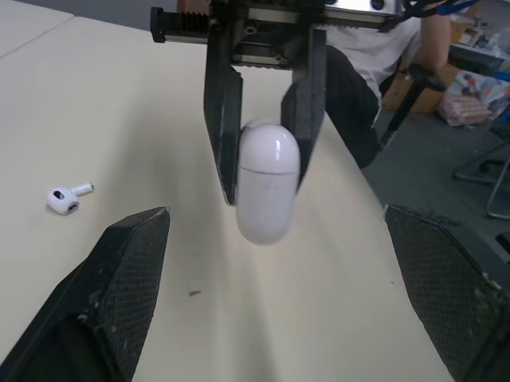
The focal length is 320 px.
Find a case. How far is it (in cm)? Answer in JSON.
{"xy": [269, 187], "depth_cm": 9.4}
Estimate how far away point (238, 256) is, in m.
0.18
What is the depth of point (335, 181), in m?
0.27
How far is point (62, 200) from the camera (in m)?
0.18
